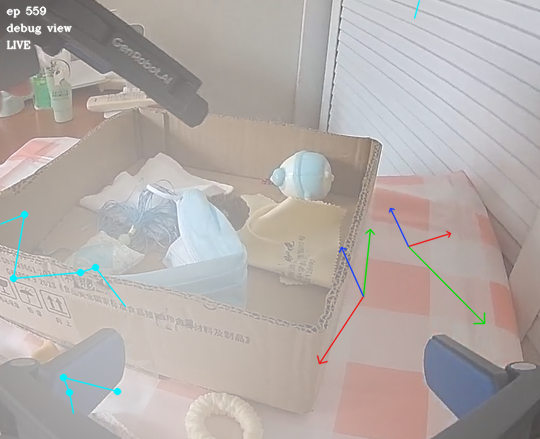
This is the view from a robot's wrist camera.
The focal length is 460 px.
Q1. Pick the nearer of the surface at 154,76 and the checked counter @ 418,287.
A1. The surface at 154,76

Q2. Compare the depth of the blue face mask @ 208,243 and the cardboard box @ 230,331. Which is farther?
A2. The blue face mask

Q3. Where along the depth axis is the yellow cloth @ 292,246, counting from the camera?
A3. Roughly 13.7 in

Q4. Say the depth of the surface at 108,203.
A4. Roughly 14.9 in

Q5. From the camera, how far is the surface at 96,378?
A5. Roughly 4.3 in

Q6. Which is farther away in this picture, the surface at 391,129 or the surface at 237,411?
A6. The surface at 391,129

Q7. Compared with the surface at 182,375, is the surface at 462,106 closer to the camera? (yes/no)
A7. No

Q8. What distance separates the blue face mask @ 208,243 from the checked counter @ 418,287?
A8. Roughly 6.7 in

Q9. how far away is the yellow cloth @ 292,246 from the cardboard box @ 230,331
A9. Roughly 5.1 in

